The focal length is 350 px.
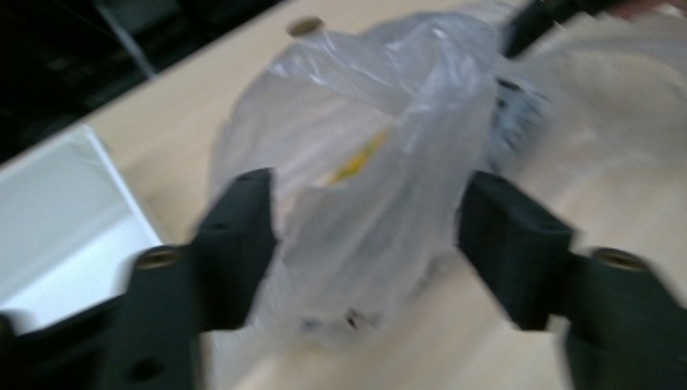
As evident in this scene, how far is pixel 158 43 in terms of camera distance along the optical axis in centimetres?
158.3

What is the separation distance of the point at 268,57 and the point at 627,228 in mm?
405

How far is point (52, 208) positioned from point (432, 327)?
32.9cm

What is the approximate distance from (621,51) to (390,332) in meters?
0.344

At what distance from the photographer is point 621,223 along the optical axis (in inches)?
9.52

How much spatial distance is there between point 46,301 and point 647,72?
562 millimetres

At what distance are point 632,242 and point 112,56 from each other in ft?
6.189

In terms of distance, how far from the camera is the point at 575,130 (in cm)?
29.6

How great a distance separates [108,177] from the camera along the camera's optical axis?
313 mm

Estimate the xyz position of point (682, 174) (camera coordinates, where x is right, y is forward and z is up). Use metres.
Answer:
(0.246, 0.254, 0.015)

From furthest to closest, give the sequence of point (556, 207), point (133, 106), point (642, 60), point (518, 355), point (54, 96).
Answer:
point (54, 96) > point (133, 106) > point (642, 60) > point (556, 207) > point (518, 355)

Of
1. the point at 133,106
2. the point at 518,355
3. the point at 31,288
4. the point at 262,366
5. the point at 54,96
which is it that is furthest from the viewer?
the point at 54,96

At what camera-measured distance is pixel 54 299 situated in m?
0.289

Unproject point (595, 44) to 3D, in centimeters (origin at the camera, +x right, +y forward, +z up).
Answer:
(24.5, 34.0, 14.6)

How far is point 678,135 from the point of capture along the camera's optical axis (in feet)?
0.901

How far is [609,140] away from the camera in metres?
0.283

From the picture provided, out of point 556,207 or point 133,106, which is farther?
point 133,106

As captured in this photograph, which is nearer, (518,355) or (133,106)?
(518,355)

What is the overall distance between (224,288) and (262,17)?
52.9cm

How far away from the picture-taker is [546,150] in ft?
0.948

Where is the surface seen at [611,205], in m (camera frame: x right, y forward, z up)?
(0.192, 0.250, -0.008)

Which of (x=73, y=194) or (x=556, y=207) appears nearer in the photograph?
(x=556, y=207)

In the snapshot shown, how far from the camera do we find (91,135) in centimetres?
27.9
